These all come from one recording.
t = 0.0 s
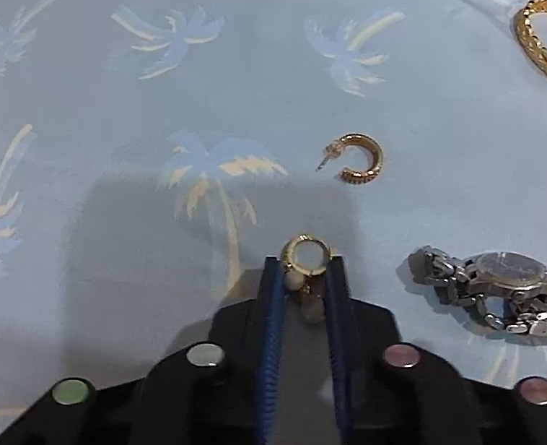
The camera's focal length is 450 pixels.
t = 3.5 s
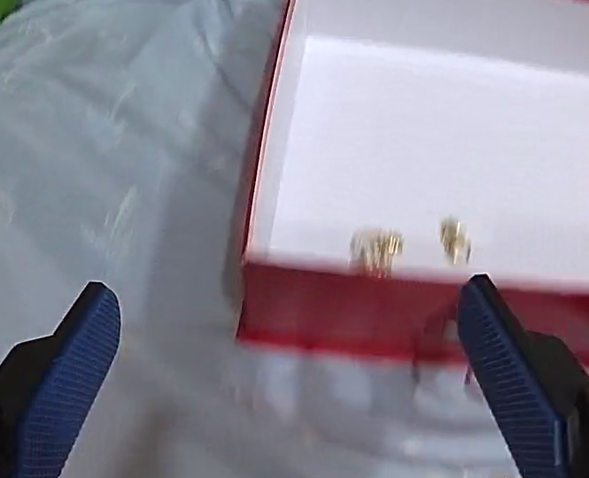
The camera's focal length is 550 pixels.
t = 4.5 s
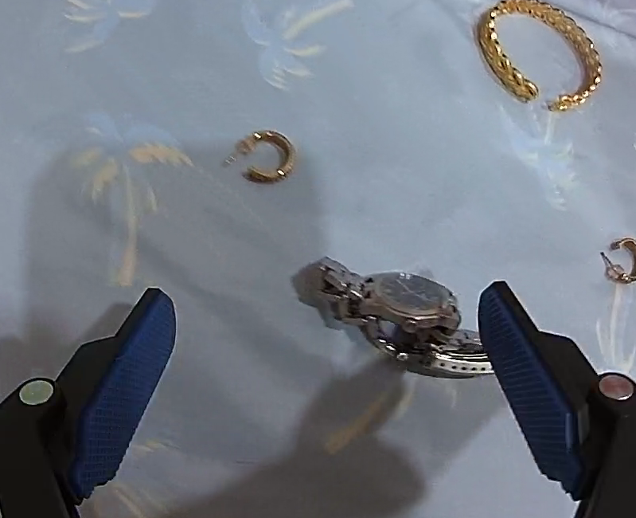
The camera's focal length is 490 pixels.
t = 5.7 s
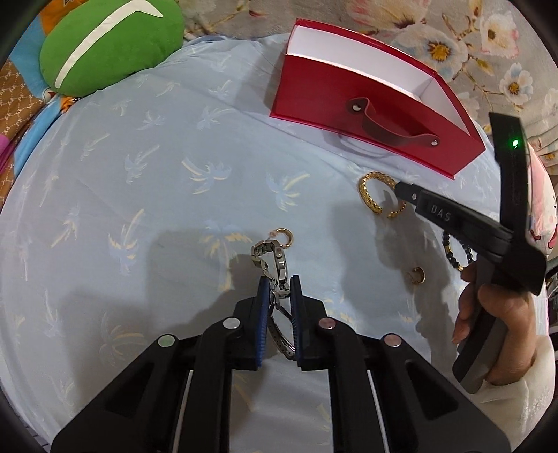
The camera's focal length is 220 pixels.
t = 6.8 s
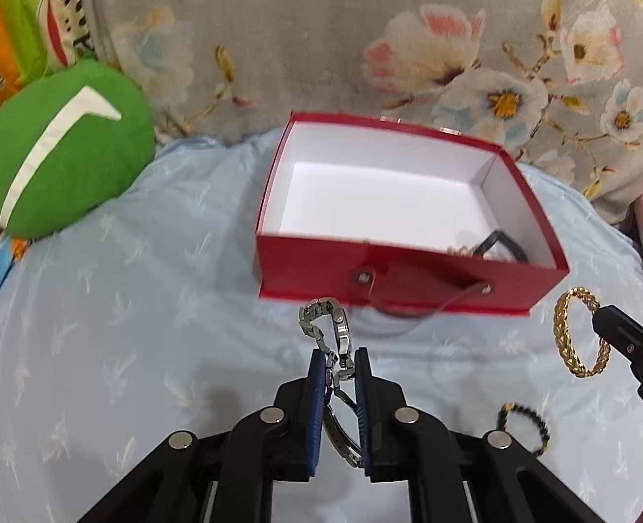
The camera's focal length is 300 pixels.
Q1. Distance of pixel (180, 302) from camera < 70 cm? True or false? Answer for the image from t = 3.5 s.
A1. true

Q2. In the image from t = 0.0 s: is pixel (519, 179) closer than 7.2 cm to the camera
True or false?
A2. false

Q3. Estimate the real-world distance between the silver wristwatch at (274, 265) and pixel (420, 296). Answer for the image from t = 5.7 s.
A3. 15.2 cm

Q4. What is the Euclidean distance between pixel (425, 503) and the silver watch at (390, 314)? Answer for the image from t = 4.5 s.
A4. 6.2 cm

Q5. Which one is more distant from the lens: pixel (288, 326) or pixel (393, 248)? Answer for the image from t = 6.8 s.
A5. pixel (288, 326)

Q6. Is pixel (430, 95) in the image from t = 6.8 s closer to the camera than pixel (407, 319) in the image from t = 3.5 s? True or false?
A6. false

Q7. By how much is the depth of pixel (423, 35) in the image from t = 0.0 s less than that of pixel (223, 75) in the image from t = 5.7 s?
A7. 12.0 cm

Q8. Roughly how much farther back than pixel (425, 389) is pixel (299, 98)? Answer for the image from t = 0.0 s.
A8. 8.3 cm

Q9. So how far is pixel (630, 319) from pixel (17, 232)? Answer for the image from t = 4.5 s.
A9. 21.8 cm

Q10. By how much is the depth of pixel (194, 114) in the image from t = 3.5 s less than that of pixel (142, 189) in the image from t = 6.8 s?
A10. 6.5 cm

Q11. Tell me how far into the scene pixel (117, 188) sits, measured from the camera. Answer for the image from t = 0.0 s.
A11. 14.4 cm

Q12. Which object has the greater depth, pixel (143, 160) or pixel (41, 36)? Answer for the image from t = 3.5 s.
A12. pixel (41, 36)

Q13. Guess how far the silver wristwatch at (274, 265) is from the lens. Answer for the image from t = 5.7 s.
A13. 13.8 cm

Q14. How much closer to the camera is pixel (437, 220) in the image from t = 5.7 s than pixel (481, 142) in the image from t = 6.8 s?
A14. 27.7 cm

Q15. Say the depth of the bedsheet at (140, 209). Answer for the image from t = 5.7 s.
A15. 16.3 cm

